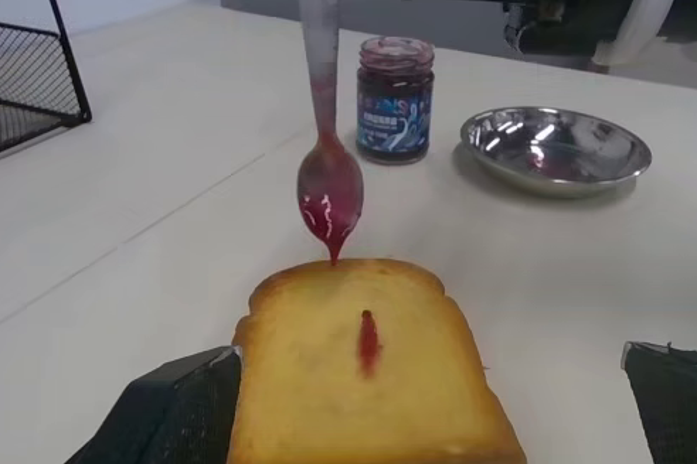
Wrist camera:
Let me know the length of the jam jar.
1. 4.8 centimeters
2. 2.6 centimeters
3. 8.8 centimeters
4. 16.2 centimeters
3
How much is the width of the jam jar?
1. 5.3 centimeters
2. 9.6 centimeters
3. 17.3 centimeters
1
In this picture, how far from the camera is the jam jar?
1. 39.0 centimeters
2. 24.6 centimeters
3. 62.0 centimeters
1
